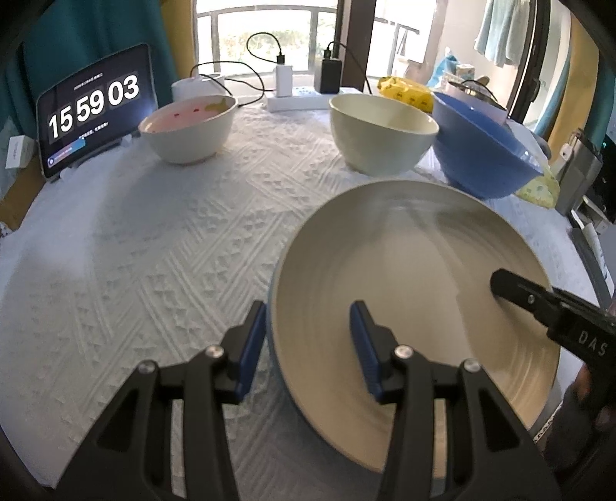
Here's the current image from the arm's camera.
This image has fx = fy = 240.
Looking at this photo, what's the depth of pixel (460, 344) (inches)? A rough figure will do.
Answer:
around 5 inches
Looking at this photo, what's the depth of pixel (134, 305) (inches)? A rough figure will do.
Answer:
around 5 inches
Looking at this photo, what's the depth of pixel (384, 340) (inches)? A rough figure will do.
Answer:
around 3 inches
Looking at this photo, what's the depth of pixel (306, 52) (inches)? A rough figure will do.
Answer:
around 56 inches
